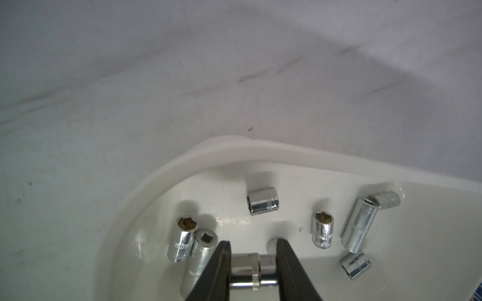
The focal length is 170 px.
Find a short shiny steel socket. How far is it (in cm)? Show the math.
Position in the image: (184, 230)
Edges: (171, 235), (193, 242)
Size in pixels = √((193 - 171)² + (242 - 235)²) = 23 px
Real size ≈ 1.6 cm
Distance = focal length · real size / size in pixels = 170 · 1.6 / 23 = 11.8 cm
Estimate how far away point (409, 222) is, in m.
0.165
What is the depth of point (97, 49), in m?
0.085
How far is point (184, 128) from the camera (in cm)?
10.6
